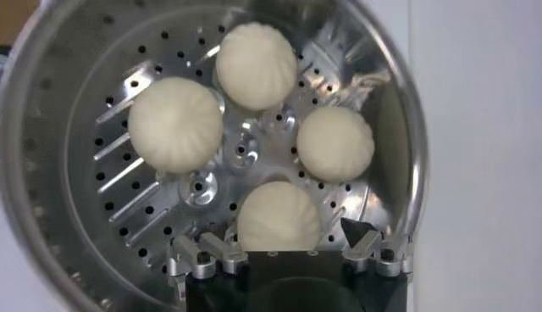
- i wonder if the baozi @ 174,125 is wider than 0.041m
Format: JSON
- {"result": true}
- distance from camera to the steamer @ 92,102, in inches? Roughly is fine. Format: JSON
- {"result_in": 9}
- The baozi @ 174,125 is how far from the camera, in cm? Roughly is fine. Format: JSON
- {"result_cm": 20}
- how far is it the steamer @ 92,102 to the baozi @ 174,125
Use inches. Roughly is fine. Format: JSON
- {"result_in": 3}
